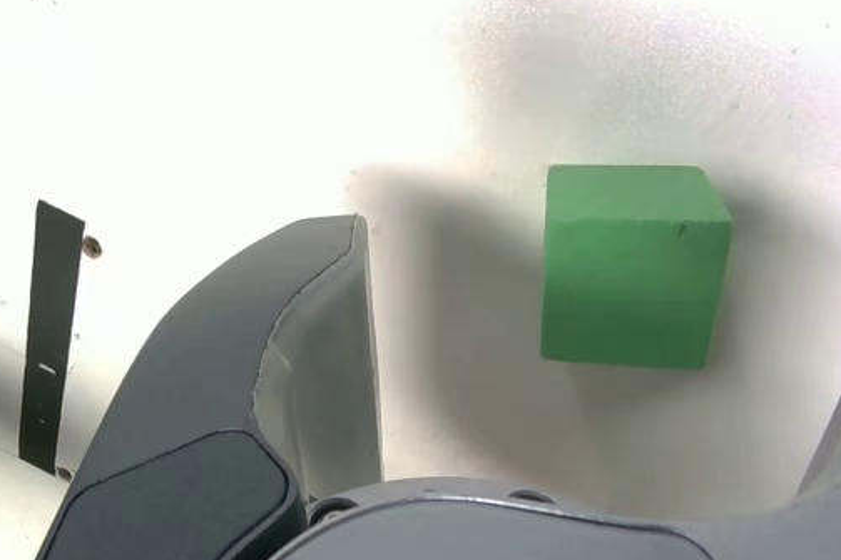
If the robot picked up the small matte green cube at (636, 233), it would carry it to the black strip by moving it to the left in the frame.
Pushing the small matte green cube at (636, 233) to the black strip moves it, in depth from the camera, farther
